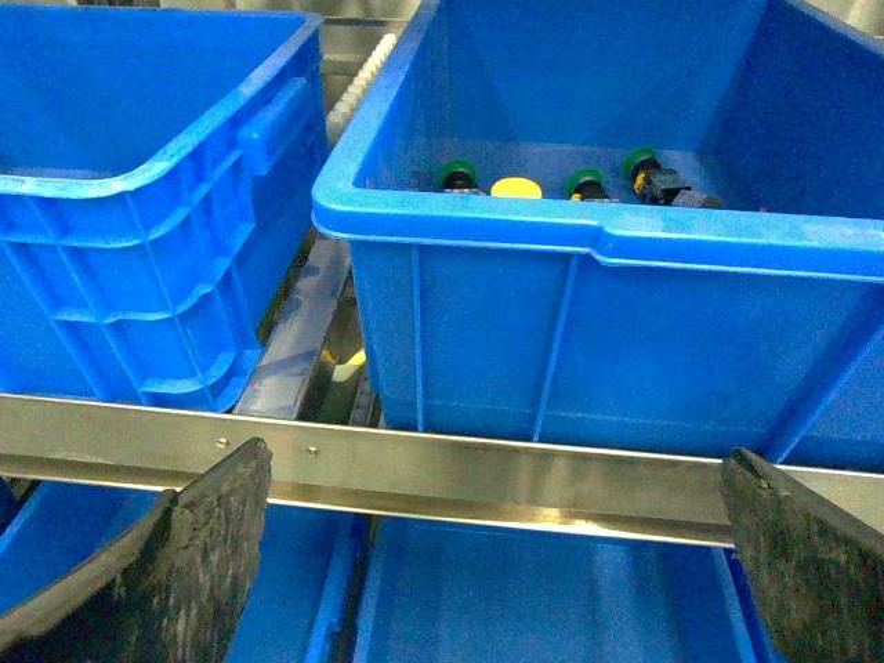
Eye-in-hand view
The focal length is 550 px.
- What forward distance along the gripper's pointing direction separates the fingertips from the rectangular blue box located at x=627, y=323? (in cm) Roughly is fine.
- approx. 13 centimeters
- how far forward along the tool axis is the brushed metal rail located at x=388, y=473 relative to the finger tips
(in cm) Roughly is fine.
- approx. 15 centimeters
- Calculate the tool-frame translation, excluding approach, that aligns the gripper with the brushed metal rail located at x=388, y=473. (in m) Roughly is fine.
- 0.04 meters to the left; 0.15 meters down
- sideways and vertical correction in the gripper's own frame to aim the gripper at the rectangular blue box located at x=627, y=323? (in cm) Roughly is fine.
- 7 centimeters to the right; 4 centimeters down
